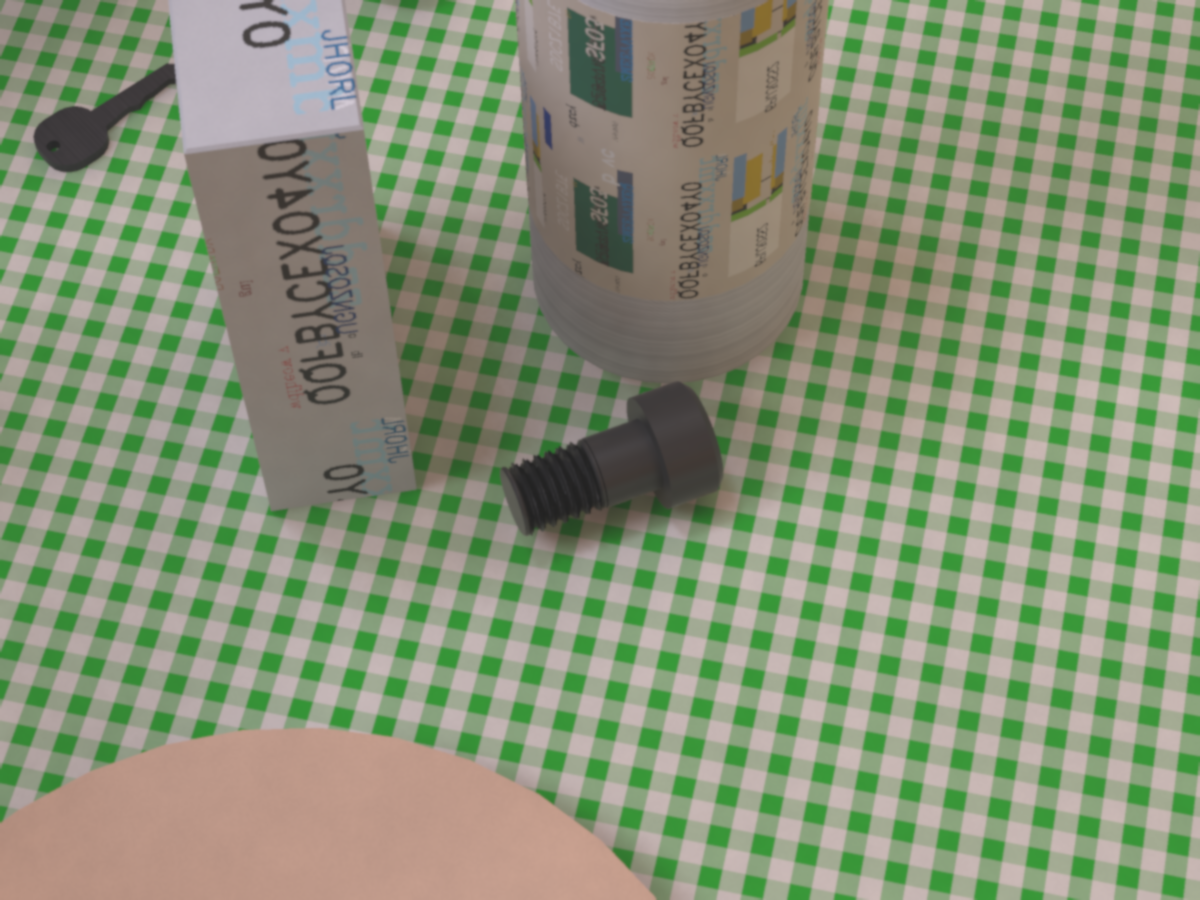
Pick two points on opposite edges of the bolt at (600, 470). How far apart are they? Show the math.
Actual size ≈ 5.6 cm
Endpoints: (508, 504), (713, 429)
Size in pixels = √((713 - 508)² + (504 - 429)²) = 218 px
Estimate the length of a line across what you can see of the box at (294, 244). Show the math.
Actual size ≈ 3.9 cm
Endpoints: (209, 257), (378, 232)
Size in pixels = √((378 - 209)² + (257 - 232)²) = 171 px
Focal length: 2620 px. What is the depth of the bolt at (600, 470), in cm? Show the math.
Distance = focal length · actual size / size in pixels = 2620 · 5.6 / 218 = 67.3 cm
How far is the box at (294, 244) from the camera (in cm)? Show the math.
Distance = focal length · actual size / size in pixels = 2620 · 3.9 / 171 = 59.8 cm
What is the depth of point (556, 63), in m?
0.618
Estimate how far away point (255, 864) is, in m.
0.636
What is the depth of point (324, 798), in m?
0.641
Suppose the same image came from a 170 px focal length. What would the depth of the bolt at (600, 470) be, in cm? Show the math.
Distance = focal length · actual size / size in pixels = 170 · 5.6 / 218 = 4.4 cm
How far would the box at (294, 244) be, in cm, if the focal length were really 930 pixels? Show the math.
Distance = focal length · actual size / size in pixels = 930 · 3.9 / 171 = 21.2 cm
